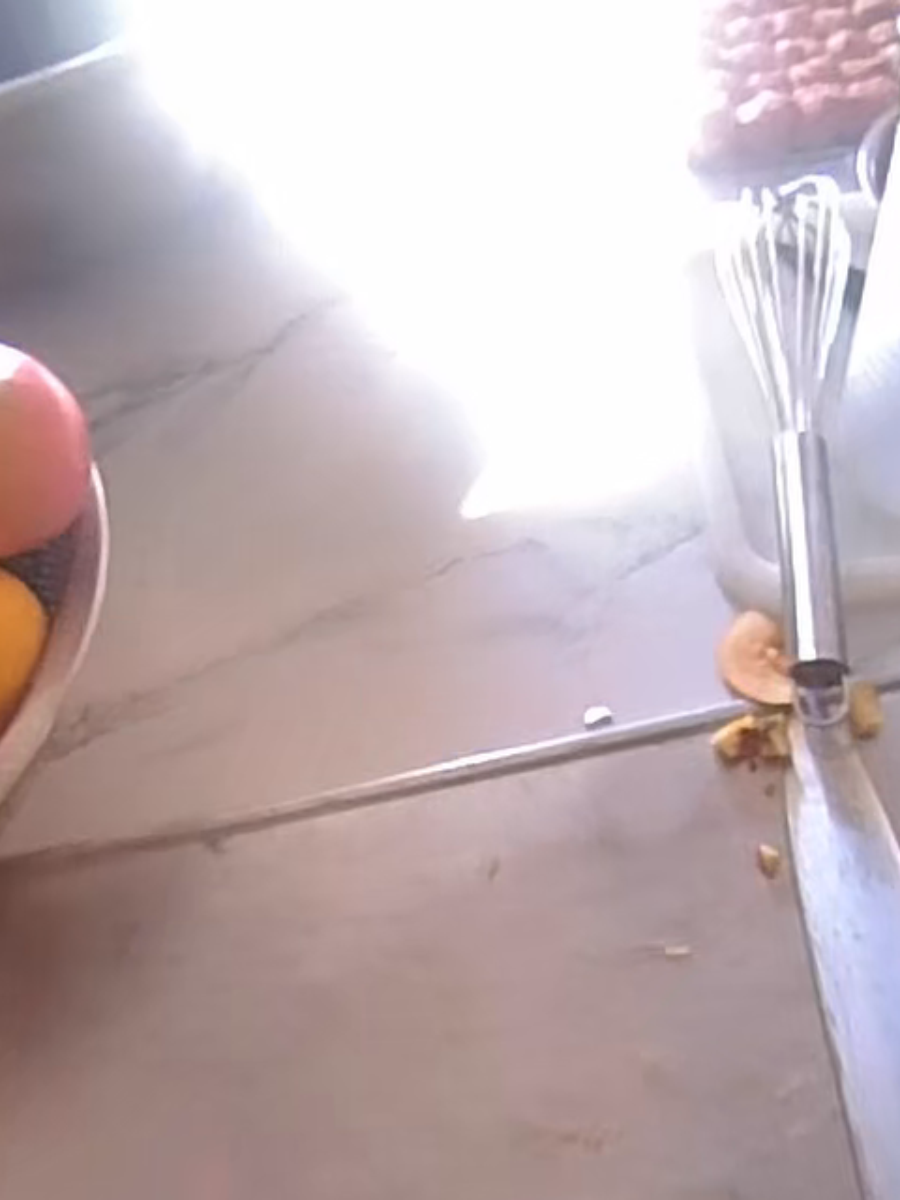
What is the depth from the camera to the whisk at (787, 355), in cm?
60.5
